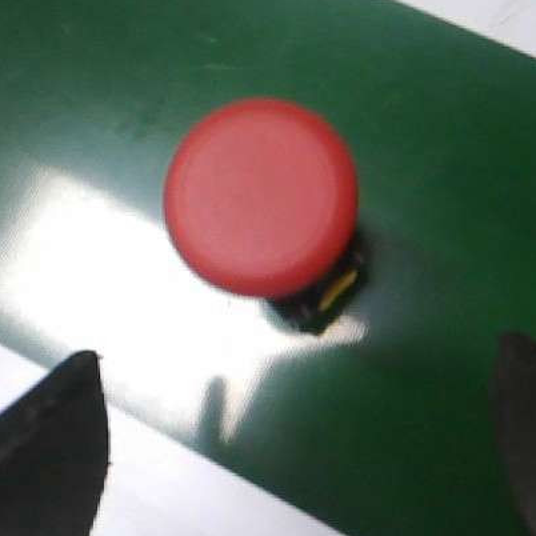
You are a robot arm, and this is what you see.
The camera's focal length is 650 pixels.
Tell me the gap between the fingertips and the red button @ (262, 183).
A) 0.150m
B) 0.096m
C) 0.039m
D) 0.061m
C)
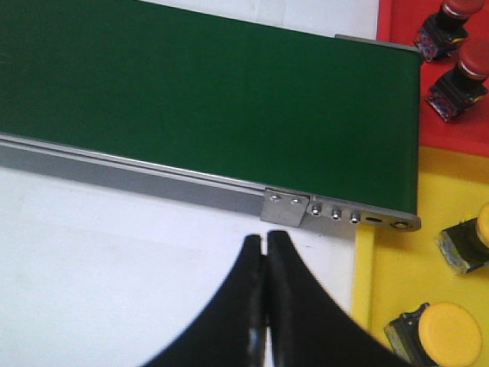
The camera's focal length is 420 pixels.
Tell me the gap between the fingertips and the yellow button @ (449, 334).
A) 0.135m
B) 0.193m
B)
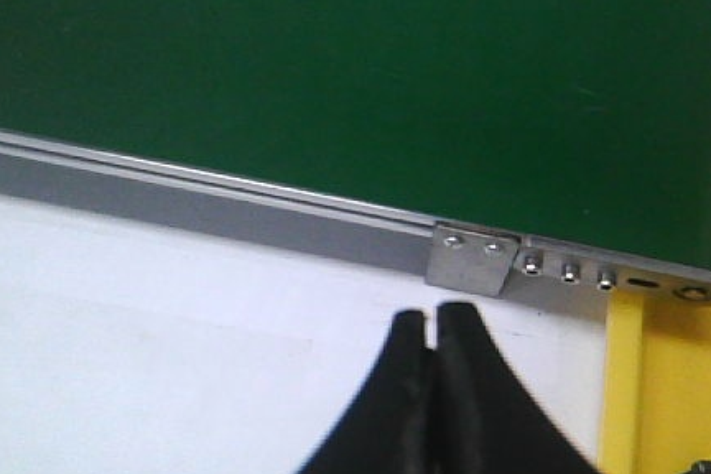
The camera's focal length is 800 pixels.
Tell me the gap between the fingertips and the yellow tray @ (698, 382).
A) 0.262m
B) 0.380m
A)
